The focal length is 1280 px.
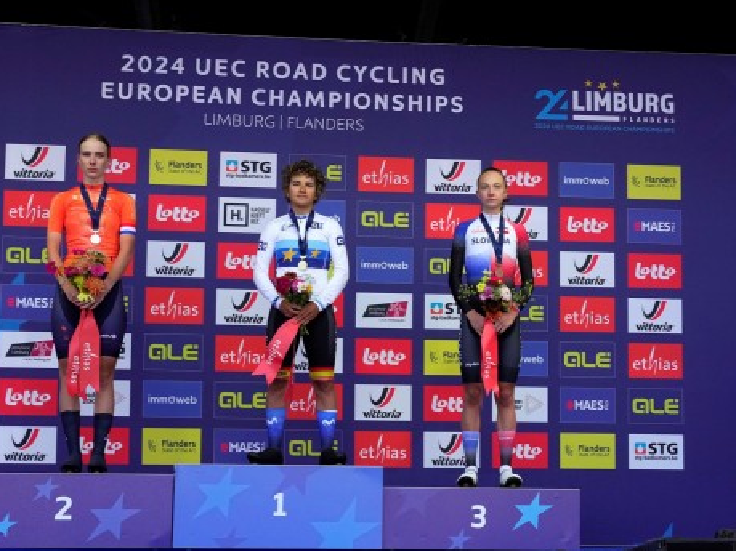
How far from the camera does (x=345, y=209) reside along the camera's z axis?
7.78 m

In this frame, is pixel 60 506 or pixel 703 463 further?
pixel 703 463

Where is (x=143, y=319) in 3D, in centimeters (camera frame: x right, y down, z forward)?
(-132, 26, 757)

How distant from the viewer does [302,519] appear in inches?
205

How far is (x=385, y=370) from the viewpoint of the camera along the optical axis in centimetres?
764

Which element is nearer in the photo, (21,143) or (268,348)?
(268,348)

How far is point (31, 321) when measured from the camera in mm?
7497

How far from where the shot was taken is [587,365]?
25.2 ft

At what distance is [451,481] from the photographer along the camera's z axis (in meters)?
7.44

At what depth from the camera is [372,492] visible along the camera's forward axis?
5.28 meters

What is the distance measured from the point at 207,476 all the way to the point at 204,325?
2426mm

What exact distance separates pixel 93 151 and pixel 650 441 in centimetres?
370

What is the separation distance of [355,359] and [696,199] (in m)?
2.35

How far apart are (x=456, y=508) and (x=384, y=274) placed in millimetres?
2572

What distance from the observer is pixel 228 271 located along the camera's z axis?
765cm

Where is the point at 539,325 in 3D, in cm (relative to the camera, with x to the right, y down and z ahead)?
(104, 31, 770)

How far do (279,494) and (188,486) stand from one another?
1.23 feet

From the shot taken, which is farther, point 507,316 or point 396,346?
point 396,346

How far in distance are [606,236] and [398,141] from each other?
141cm

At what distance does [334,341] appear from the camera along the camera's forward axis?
5.93 metres

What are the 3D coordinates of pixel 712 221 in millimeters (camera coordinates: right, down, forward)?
(2142, -335, 7862)
